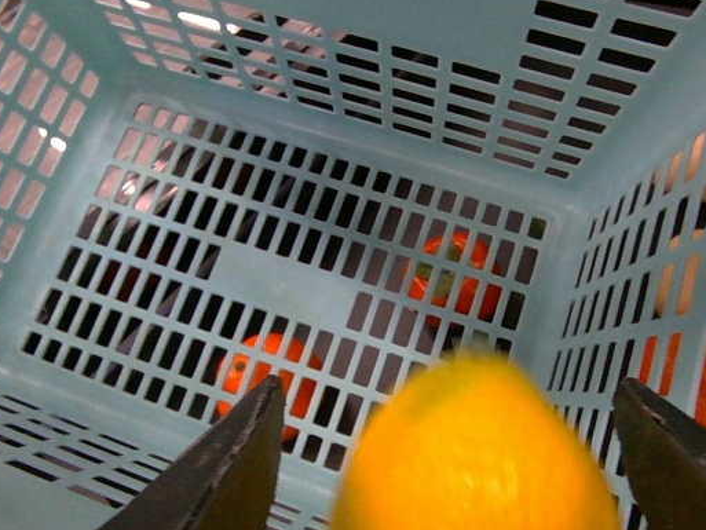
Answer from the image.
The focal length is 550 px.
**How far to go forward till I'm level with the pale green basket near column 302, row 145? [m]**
Close to 0.276 metres.

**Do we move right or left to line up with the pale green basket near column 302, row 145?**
Should be left.

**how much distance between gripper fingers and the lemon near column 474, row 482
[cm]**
1.6 centimetres from the fingertips.

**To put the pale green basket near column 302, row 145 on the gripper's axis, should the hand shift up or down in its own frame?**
You'd move down.

